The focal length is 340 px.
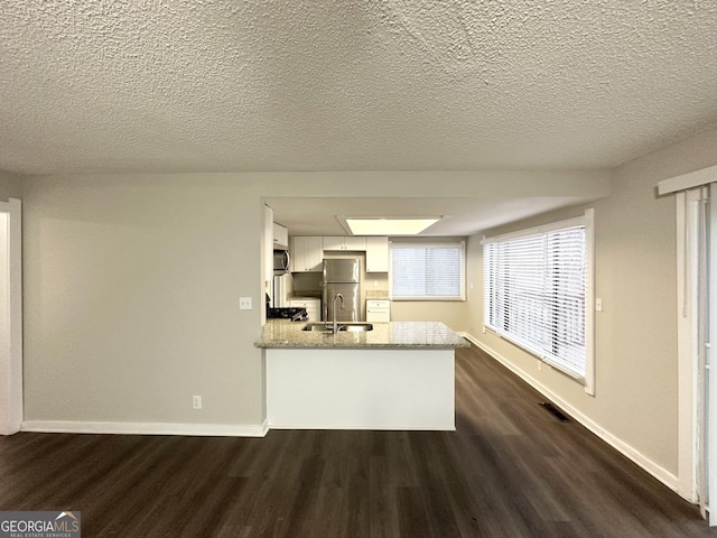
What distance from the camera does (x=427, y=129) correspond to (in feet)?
6.70

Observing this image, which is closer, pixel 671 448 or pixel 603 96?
pixel 603 96

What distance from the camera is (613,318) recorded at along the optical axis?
286cm

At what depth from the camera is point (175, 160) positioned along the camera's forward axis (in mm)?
2656

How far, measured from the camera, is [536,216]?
4.20 metres

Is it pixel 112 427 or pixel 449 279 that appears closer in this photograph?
pixel 112 427

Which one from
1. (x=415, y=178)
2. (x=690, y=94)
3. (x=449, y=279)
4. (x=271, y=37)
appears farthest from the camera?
(x=449, y=279)

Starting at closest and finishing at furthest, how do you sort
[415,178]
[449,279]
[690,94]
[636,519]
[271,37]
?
[271,37]
[690,94]
[636,519]
[415,178]
[449,279]

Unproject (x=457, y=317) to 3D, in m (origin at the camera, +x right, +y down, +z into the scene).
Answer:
(1.99, 0.98, 6.82)

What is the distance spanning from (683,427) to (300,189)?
3.23 m

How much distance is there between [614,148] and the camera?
2393 mm

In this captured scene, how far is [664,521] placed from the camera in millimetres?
2004

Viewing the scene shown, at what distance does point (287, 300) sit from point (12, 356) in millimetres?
3494

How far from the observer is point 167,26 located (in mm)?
1171

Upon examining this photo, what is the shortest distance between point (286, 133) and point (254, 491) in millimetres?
2349

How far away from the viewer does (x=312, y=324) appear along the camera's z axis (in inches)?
149

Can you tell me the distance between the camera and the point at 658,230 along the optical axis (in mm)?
2432

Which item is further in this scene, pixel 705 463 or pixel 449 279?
pixel 449 279

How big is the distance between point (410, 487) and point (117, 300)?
2.87 m

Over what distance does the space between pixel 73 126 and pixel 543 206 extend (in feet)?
12.5

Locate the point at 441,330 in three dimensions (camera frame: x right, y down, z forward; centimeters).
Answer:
(88, 64, 356)

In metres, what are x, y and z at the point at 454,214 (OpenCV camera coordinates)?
(1.09, -0.62, 3.85)

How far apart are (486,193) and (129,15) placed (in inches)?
104
